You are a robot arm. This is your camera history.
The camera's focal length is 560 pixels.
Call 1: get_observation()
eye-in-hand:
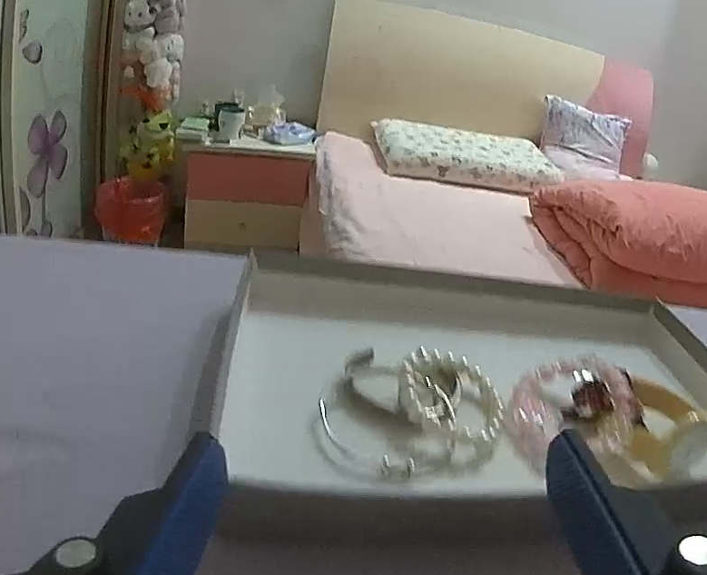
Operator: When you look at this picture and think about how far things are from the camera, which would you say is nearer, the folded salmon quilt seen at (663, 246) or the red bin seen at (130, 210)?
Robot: The folded salmon quilt
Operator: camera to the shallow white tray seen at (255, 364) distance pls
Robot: Approximately 0.32 m
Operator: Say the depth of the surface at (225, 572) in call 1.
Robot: Approximately 0.19 m
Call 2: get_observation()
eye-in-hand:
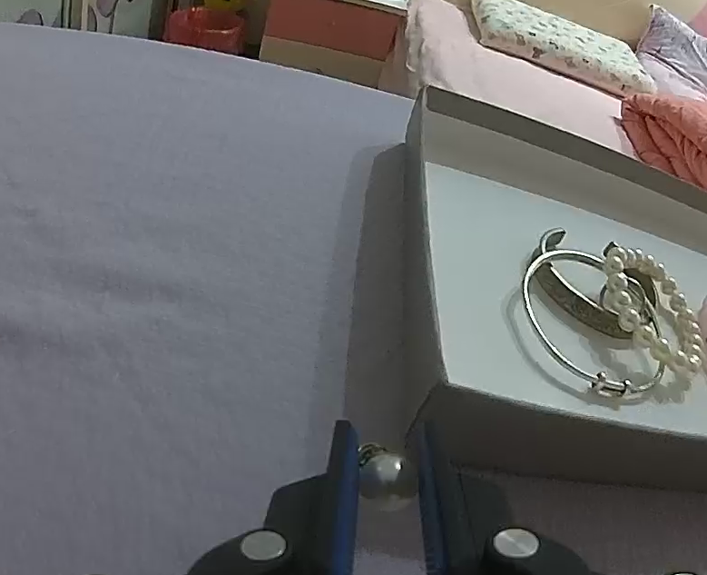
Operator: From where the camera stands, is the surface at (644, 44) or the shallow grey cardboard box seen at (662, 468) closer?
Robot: The shallow grey cardboard box seen at (662, 468)
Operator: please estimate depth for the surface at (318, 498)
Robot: Approximately 0.09 m
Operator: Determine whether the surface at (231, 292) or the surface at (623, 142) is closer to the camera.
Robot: The surface at (231, 292)
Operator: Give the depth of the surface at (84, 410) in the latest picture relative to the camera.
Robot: Approximately 0.14 m
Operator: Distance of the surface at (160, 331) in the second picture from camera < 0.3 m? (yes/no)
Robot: Yes
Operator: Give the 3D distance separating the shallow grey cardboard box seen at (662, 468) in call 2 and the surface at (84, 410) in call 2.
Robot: Approximately 0.18 m
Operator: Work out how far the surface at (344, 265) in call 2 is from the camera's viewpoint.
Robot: Approximately 0.22 m
